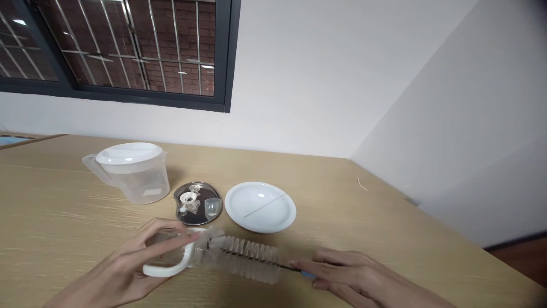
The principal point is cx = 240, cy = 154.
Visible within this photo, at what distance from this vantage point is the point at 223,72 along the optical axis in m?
0.647

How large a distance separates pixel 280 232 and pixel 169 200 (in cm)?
35.3

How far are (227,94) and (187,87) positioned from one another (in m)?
1.101

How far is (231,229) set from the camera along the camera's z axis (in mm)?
344

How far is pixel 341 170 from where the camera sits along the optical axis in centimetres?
73.6

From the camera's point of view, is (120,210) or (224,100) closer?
(120,210)

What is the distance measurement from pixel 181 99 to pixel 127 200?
0.667m

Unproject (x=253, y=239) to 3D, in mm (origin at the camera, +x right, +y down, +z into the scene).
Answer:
(33, 277, 324)

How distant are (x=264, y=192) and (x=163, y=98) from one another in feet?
2.622

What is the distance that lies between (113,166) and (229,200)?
1.027ft

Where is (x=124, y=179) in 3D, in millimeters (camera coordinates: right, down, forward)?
(-323, 95, 370)

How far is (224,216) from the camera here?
0.384 meters

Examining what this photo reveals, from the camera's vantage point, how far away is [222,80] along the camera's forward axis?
670mm

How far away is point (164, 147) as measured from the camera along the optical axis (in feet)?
2.463

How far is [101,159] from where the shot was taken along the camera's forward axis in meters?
0.308

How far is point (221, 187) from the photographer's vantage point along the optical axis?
1.703ft

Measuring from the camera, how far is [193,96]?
729mm

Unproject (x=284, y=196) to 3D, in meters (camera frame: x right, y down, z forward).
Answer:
(0.140, 0.174, 0.411)

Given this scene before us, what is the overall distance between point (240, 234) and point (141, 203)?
12.76 inches
